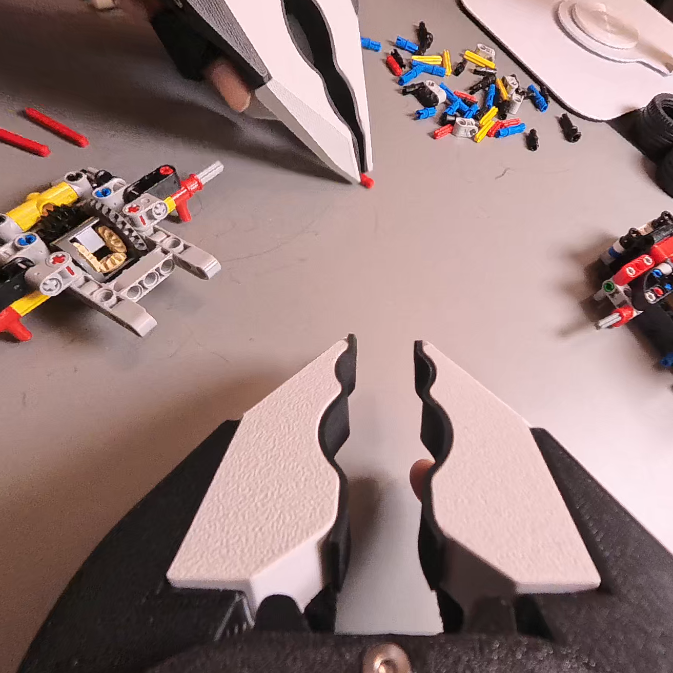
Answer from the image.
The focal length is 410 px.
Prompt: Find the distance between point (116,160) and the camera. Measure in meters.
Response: Around 0.225 meters.

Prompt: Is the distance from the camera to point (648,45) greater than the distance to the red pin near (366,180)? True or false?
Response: true

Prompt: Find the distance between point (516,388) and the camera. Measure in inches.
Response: It's 7.2 inches away.

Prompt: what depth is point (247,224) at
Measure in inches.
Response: Maybe 8.5 inches.

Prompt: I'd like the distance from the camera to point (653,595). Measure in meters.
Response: Its depth is about 0.051 meters.

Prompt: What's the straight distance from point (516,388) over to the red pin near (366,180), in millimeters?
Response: That's roughly 138 millimeters.

